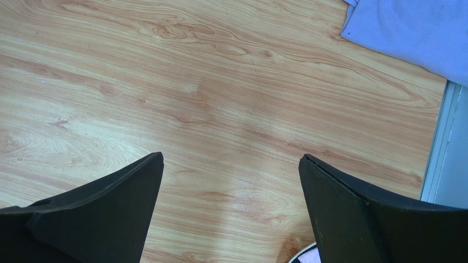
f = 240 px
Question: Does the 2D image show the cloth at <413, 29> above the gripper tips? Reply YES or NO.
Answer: YES.

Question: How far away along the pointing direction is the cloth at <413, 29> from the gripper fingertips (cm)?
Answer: 22.3

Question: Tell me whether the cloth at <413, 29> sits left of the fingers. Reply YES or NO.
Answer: NO.

